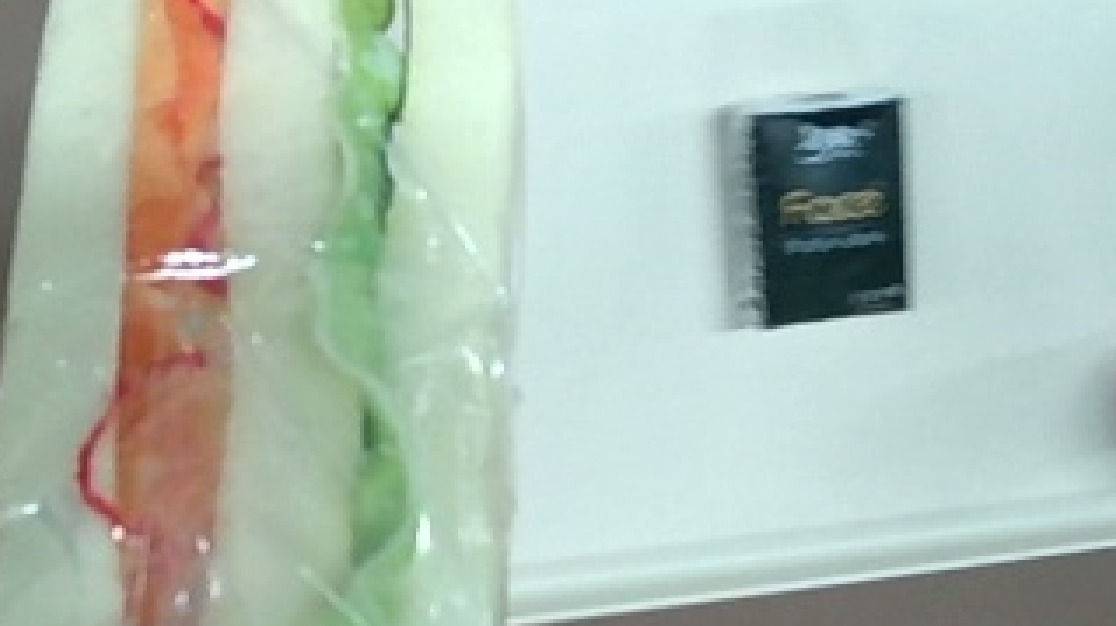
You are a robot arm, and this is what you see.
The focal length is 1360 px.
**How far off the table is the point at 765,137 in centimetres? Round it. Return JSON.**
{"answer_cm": 3}

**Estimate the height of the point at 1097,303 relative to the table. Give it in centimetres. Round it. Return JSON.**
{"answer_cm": 0}

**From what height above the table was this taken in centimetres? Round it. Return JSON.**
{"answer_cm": 45}

